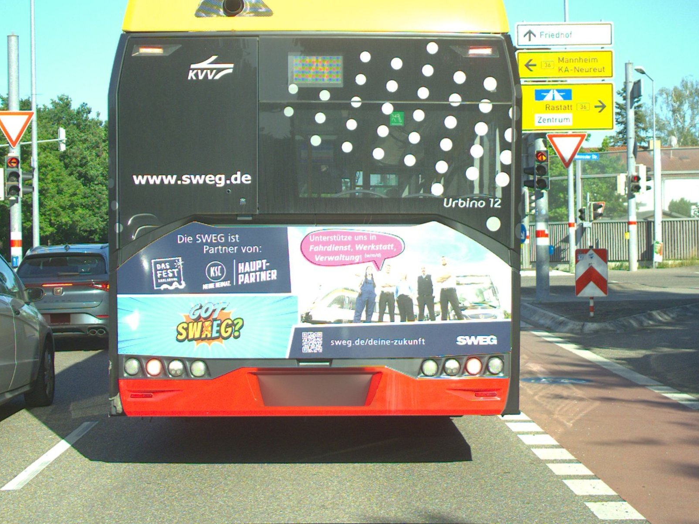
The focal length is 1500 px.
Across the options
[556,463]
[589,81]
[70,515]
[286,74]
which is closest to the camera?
[70,515]

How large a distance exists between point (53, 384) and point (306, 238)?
494 centimetres

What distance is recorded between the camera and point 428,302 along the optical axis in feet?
29.8

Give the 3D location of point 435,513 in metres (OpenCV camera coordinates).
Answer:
(0.48, 1.41, 8.43)

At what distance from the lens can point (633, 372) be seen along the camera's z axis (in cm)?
1653

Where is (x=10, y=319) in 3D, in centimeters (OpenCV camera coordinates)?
(-259, 44, 1145)

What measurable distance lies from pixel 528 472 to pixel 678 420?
3.13m

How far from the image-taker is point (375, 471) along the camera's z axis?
31.6ft

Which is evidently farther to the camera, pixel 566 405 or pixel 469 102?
pixel 566 405

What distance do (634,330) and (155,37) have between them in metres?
15.3

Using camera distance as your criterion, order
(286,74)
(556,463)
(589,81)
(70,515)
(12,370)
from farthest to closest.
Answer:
(589,81)
(12,370)
(556,463)
(286,74)
(70,515)

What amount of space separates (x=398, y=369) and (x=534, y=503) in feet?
3.85

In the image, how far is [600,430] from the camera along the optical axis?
11.7 meters

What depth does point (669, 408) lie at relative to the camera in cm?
1327

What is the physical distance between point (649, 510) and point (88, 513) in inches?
123

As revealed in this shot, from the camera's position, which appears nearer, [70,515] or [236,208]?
[70,515]

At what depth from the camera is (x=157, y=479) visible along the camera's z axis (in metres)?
9.36

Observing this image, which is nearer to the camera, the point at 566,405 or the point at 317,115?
the point at 317,115

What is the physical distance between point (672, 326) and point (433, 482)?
603 inches

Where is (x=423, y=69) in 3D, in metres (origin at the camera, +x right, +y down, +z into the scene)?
(0.45, -1.15, 9.00)

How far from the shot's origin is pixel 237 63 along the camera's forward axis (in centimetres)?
900

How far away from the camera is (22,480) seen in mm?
9394

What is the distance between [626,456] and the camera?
407 inches
